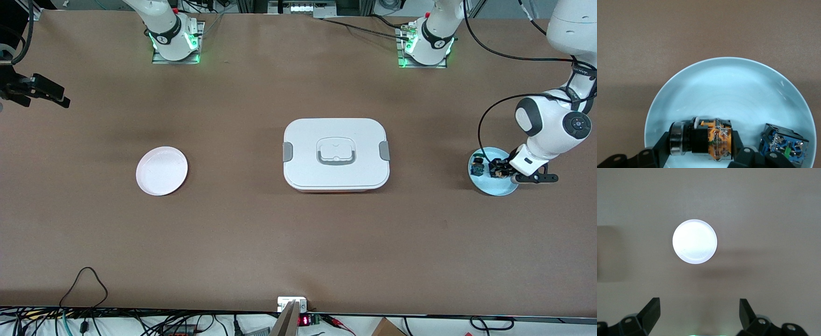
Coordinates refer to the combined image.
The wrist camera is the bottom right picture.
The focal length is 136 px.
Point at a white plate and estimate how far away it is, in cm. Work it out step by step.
Position in the image: (695, 241)
Opposite edges: (672, 241), (717, 241)
Size in the image = 717 - 672 = 45 px
Real size ≈ 18.7 cm
Depth = focal length × real size / size in the image = 136 × 18.7 / 45 = 56.5 cm
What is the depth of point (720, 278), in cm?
59.7
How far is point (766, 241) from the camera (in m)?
0.56
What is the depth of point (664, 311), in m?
0.64
